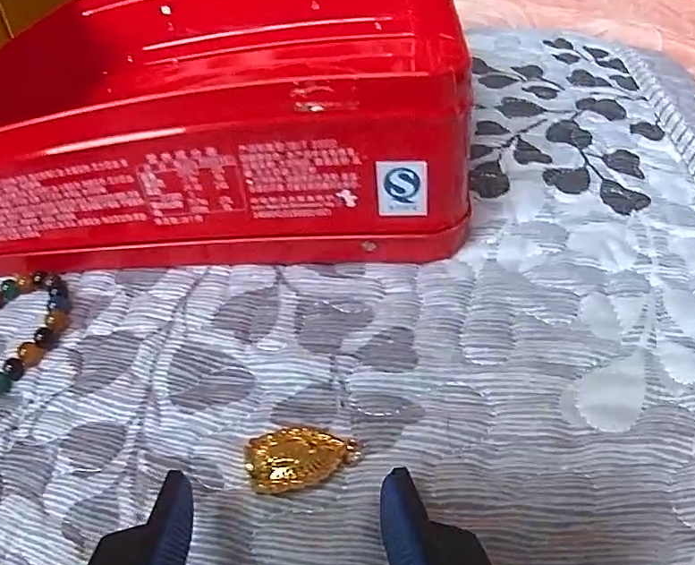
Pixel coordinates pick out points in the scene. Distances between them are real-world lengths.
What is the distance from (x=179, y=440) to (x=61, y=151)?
0.333ft

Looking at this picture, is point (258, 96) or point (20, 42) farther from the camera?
point (20, 42)

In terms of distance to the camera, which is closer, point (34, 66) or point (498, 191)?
point (498, 191)

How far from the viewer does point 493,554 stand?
0.372ft

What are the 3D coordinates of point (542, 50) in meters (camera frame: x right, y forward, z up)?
(0.128, 0.319, 0.151)

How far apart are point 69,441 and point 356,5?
0.311 meters

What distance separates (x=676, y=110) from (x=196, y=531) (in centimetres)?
31.0

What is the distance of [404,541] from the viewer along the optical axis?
0.095 m

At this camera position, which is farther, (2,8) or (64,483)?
(2,8)

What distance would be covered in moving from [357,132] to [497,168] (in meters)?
0.093

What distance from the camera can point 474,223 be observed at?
7.86 inches

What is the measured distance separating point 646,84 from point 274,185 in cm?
25.4

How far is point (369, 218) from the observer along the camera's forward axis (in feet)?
0.576

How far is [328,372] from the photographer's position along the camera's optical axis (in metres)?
0.156

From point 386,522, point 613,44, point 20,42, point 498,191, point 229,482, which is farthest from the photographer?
point 613,44

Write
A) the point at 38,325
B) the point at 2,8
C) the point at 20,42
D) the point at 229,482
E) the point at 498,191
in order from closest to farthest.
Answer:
the point at 229,482 < the point at 38,325 < the point at 498,191 < the point at 20,42 < the point at 2,8

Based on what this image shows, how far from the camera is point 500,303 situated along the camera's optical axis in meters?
0.169

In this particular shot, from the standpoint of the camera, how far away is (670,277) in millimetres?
172

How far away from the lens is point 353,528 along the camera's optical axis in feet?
0.399

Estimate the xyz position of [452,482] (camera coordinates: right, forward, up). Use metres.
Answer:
(0.027, 0.128, -0.048)

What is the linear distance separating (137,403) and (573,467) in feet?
0.410

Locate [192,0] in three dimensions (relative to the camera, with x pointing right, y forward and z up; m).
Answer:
(-0.099, 0.331, 0.195)

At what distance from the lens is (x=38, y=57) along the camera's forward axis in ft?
0.960
